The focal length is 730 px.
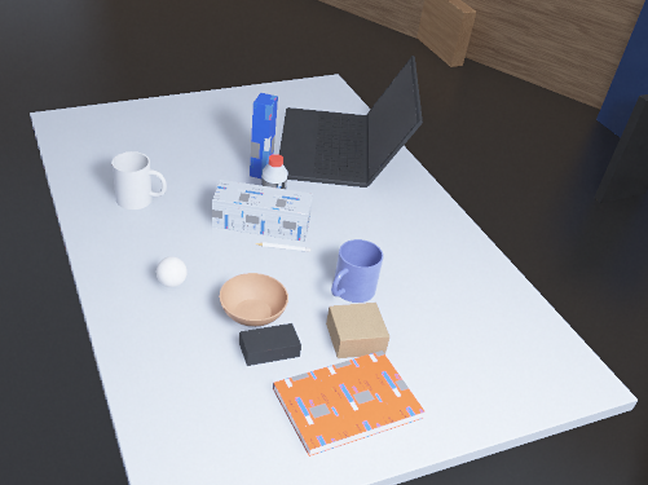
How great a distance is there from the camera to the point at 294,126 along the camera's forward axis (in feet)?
5.941

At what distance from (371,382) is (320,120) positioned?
842 millimetres

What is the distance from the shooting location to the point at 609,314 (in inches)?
108.09

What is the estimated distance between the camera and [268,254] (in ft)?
4.735

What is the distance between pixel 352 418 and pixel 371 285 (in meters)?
0.294

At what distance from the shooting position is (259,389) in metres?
1.176

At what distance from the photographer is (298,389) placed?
1.163m

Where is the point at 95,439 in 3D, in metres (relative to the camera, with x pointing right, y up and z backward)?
(-0.670, -0.576, -2.064)

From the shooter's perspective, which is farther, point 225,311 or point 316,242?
point 316,242

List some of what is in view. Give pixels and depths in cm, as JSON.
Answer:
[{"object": "mug", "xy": [353, 277], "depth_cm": 132.5}, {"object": "box", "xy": [263, 132], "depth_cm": 156.6}]

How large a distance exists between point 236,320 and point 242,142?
62.7 centimetres

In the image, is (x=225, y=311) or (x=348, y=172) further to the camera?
(x=348, y=172)

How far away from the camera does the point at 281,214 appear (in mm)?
1448

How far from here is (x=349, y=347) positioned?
123.5 centimetres

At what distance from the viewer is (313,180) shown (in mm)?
1647

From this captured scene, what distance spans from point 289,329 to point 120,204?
503 mm

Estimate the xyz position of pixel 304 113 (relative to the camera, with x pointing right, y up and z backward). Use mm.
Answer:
(-50, 326, -1865)
